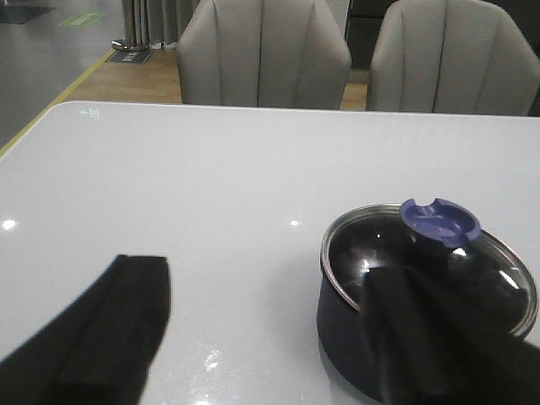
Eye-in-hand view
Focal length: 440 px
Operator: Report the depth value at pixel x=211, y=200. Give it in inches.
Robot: About 23.7 inches from the camera.
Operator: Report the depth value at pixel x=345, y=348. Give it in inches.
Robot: About 14.3 inches from the camera.
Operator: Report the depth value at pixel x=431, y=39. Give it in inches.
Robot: About 50.3 inches from the camera.
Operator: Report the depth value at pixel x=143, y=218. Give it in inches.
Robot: About 22.0 inches from the camera.
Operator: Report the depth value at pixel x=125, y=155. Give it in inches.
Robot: About 26.9 inches from the camera.
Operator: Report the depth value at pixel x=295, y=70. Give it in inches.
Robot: About 50.8 inches from the camera.
